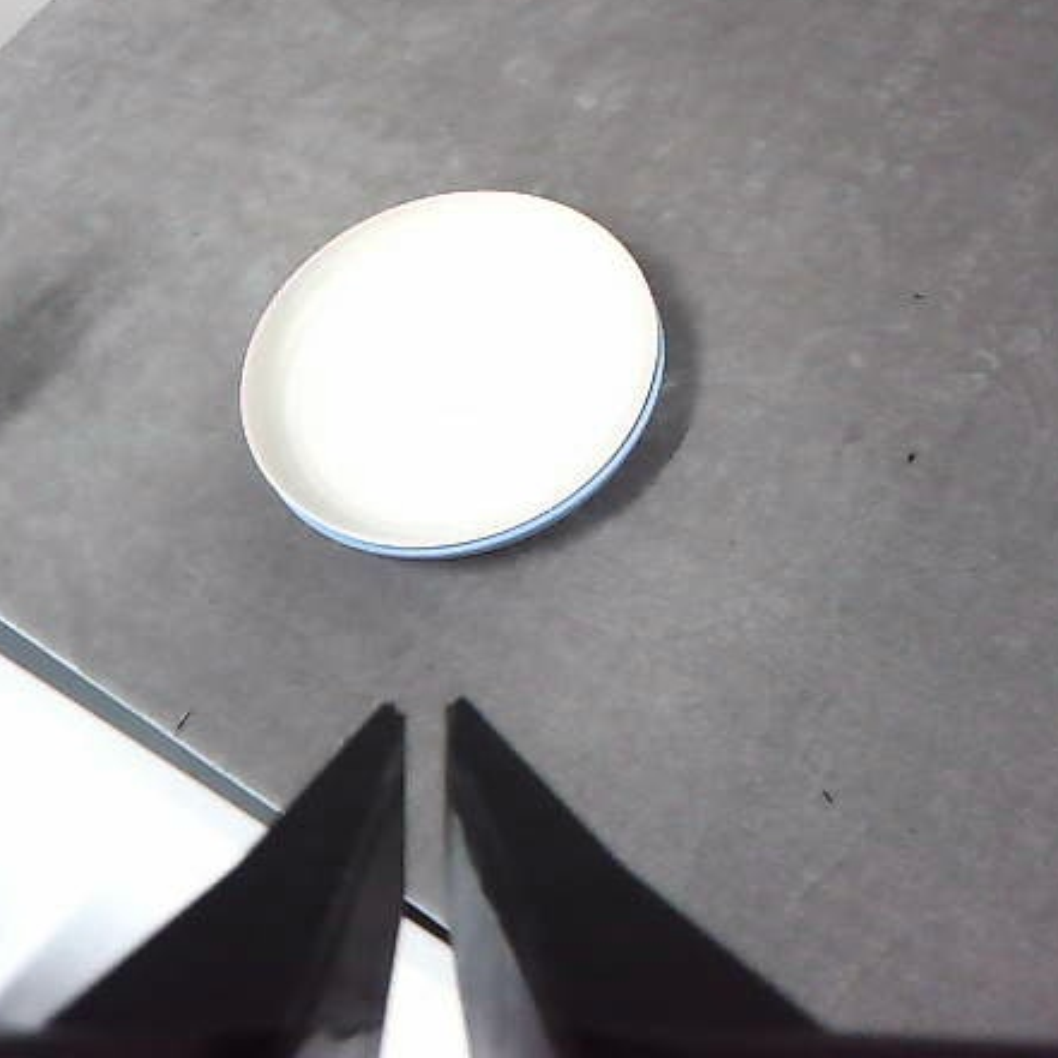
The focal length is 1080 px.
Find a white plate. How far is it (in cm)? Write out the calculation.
Position in the image: (452, 375)
Edges: (263, 469), (645, 278)
Span in the image = sqrt((645 - 263)^2 + (469 - 278)^2) = 427 px
Physical span ≈ 19.9 cm
Depth = focal length * physical span / span in the image = 1080 * 19.9 / 427 = 50.3 cm
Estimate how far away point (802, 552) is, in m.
0.436
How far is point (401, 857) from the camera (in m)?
0.112
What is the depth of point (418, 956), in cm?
39.6
